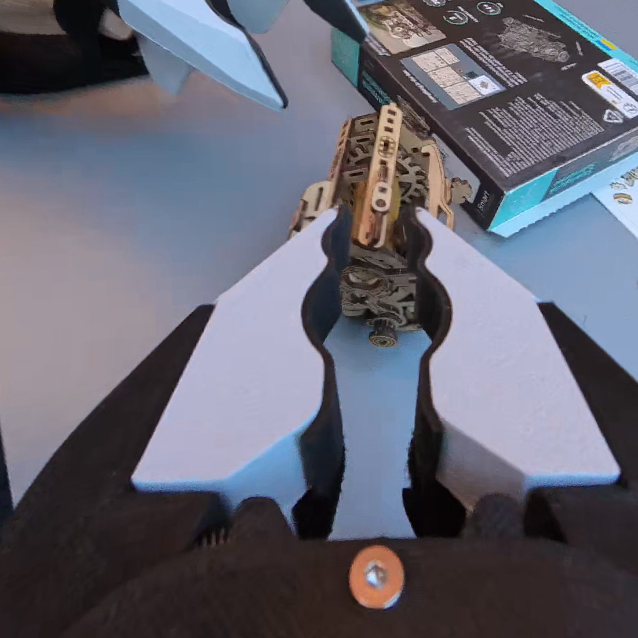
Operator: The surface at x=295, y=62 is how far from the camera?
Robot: It's 33.0 cm away.
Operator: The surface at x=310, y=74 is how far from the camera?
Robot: It's 32.4 cm away.
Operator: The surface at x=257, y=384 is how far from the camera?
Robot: It's 8.2 cm away.
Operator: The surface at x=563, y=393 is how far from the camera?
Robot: It's 7.3 cm away.
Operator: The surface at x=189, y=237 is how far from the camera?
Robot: It's 26.4 cm away.
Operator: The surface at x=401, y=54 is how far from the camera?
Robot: It's 27.8 cm away.
